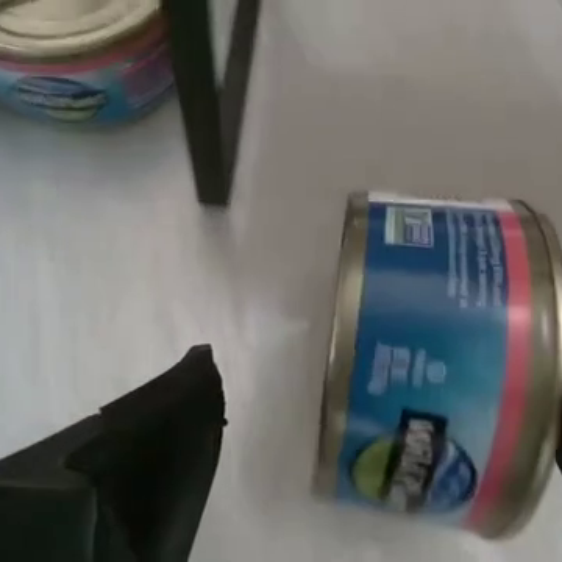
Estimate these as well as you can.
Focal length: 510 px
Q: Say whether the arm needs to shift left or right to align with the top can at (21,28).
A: left
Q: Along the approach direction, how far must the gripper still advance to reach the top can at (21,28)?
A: 68 millimetres
